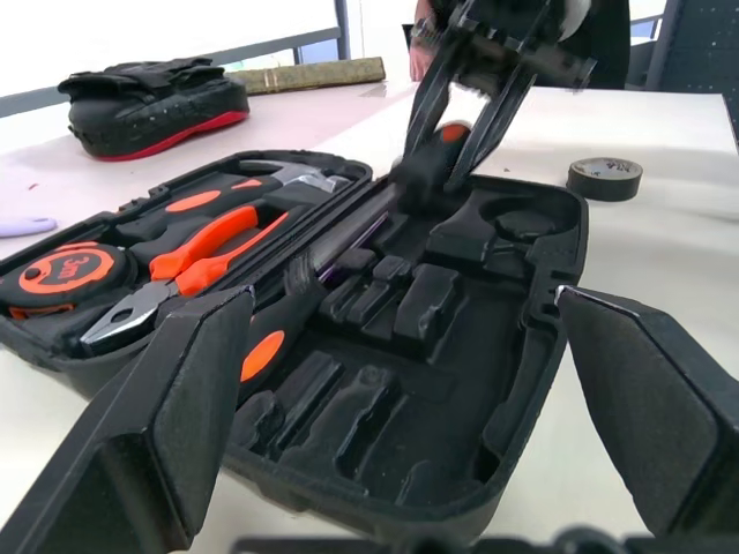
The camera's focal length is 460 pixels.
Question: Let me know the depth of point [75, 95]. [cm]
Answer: 49.1 centimetres.

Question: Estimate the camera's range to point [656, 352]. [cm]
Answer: 7.0 centimetres.

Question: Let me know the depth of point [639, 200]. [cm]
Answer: 32.3 centimetres.

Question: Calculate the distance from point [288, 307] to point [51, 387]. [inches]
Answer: 4.3 inches.

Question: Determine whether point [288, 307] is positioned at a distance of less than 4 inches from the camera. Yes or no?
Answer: No.

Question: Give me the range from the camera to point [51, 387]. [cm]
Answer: 19.8 centimetres.

